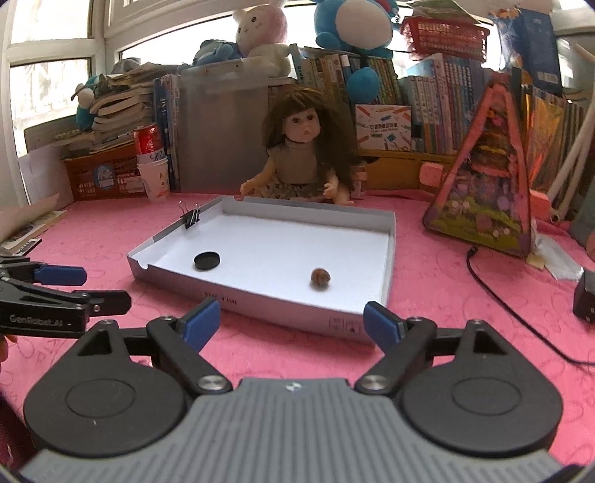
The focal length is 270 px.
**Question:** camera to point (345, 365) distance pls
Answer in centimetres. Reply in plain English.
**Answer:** The distance from the camera to point (345, 365) is 20.6 cm.

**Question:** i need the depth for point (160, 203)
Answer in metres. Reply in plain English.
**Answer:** Point (160, 203) appears at a camera distance of 0.585 m.

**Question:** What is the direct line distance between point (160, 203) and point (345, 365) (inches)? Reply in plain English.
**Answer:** Going straight from point (160, 203) to point (345, 365) covers 21.5 in.

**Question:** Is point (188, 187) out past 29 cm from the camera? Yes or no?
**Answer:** yes

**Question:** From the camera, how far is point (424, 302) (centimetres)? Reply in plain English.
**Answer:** Point (424, 302) has a depth from the camera of 26.4 cm.

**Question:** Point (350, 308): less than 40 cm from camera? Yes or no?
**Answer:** yes

